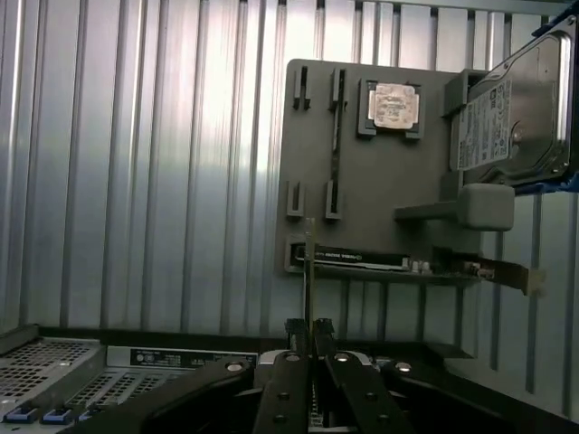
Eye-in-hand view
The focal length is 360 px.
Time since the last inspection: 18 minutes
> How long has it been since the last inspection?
18 minutes
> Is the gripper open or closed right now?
The gripper looks closed, with its fingers together.
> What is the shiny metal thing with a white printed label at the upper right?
It looks like a hard disk drive.
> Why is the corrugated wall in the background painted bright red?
It isn't red; it's silvery grey.
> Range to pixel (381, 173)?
13.8 inches
